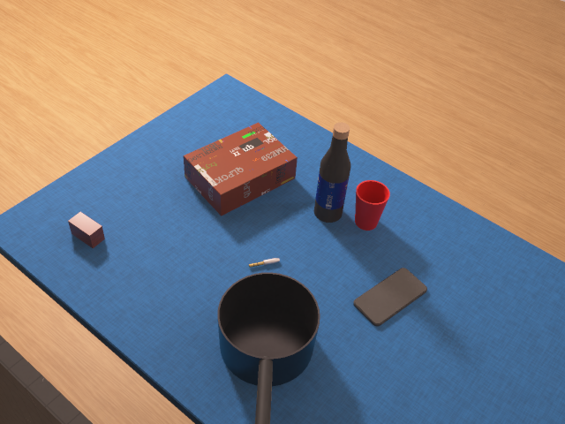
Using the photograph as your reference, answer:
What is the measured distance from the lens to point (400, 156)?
8.435 feet

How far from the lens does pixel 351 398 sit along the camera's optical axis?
1.077 m

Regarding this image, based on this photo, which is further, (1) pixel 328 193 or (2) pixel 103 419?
(2) pixel 103 419

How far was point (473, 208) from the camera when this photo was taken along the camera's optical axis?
2.398 m

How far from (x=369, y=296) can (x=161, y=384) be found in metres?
0.409

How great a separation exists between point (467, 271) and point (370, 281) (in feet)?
0.652

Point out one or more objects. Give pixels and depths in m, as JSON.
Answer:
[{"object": "box", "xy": [239, 168], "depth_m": 1.345}, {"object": "phone", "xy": [389, 297], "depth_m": 1.212}, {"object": "bottle", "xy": [334, 177], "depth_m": 1.245}, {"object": "cup", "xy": [366, 210], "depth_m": 1.281}]

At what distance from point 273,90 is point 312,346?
6.225 ft

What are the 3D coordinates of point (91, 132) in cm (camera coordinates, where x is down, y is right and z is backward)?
(-31.8, -76.0, -256.5)

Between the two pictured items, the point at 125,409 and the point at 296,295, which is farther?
the point at 125,409

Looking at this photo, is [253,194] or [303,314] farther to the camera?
[253,194]

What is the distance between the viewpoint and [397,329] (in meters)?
1.174

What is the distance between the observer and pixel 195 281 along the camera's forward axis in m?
1.221

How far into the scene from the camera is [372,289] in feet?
4.009

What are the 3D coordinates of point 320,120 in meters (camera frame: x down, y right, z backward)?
(-0.382, 0.160, -2.696)

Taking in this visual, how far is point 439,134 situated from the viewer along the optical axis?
2678mm

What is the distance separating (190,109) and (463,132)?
1497 millimetres

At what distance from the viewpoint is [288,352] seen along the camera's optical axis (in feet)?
3.691
